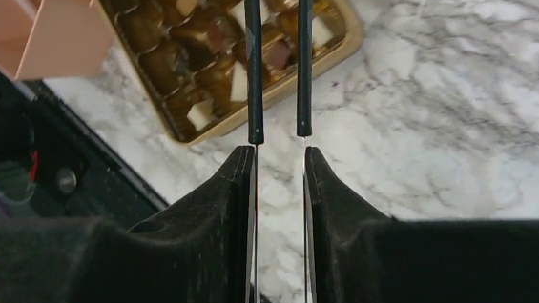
How deep is the gold tray at (174, 13) relative to the fingertips, in the gripper's pointing direction? Round it.
Approximately 19 cm

How deep is the peach organizer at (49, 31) relative to the fingertips, in the gripper's pointing direction? Round it.
Approximately 18 cm

Tell me the sideways offset of the peach organizer relative to the end effector. Round it.
21 cm left

Should the jaws be shifted right to match up with the gold tray at (174, 13)? (yes/no)
No

